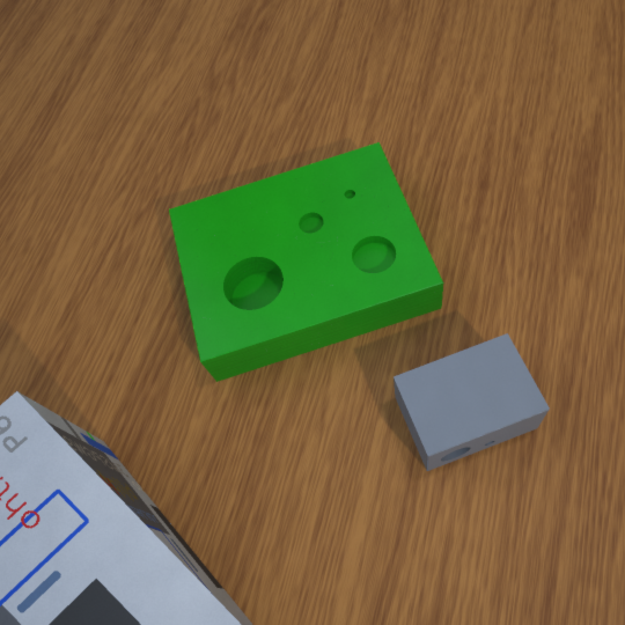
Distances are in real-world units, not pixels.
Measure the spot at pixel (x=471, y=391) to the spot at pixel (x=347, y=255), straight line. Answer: 10cm.
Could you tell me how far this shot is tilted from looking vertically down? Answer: 29°.
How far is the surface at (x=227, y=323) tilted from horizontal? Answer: 0°.
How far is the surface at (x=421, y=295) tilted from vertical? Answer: 1°.
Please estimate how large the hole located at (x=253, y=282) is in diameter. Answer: 4cm.
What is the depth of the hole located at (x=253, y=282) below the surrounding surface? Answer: 2cm.
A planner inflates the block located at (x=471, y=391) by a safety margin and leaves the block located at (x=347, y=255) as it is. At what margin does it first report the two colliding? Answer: 4cm.
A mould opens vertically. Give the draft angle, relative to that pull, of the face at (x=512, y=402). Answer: 90°.
